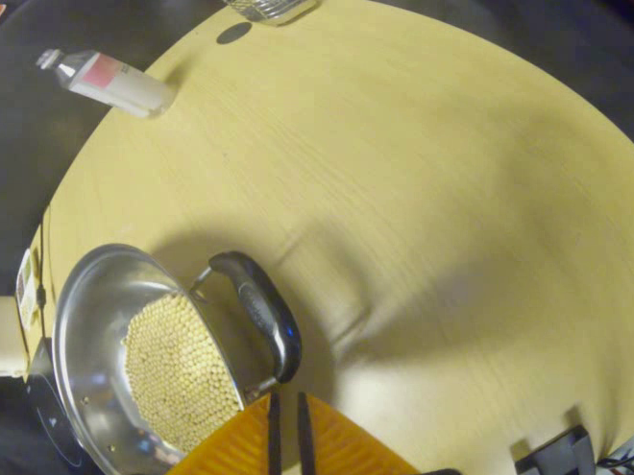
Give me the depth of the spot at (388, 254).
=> Approximately 0.191 m.
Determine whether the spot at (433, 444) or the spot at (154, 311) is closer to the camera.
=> Going with the spot at (433, 444).
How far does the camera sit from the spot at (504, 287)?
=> 0.158 m from the camera.
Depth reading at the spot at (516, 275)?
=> 0.157 m.
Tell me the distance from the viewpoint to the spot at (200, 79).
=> Somewhere near 0.323 m.
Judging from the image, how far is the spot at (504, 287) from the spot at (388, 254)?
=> That's roughly 0.078 m.
